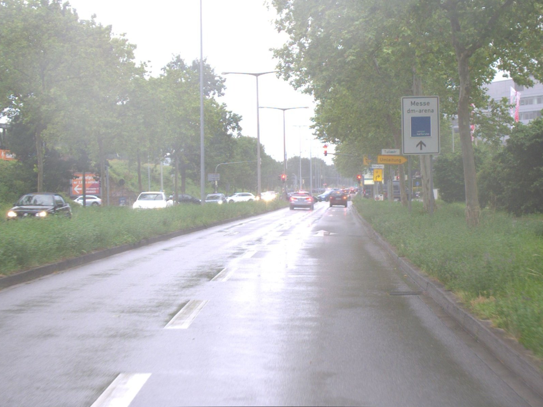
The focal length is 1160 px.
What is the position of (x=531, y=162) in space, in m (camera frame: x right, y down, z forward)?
(12.70, -2.01, 56.90)

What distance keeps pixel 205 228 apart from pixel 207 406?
1222 inches

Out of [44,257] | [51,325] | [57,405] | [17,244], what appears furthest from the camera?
[44,257]

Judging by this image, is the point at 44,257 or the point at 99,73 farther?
the point at 99,73

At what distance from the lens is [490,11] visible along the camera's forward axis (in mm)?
26524

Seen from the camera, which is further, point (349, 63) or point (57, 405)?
point (349, 63)

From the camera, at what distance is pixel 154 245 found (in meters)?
27.5

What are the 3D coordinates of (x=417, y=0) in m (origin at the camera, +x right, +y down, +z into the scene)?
(3.33, -4.58, 26.41)

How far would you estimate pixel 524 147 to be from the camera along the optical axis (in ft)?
188

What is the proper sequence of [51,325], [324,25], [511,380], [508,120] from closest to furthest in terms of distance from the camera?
[511,380] → [51,325] → [324,25] → [508,120]

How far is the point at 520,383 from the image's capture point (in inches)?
348

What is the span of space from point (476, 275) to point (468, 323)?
0.84m

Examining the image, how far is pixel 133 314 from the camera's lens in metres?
13.3

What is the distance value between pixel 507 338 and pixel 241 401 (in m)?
3.25

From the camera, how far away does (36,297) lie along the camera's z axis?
1504 centimetres

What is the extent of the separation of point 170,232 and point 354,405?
24.9m

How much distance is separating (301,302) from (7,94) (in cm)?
4265

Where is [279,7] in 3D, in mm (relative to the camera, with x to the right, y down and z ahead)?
(279, -6652, 39767)

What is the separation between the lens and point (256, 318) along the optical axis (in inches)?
506

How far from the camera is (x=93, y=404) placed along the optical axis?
26.1 feet

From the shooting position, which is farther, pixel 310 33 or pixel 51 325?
pixel 310 33

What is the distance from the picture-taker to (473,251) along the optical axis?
1579 centimetres

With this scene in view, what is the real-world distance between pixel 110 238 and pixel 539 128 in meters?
34.6
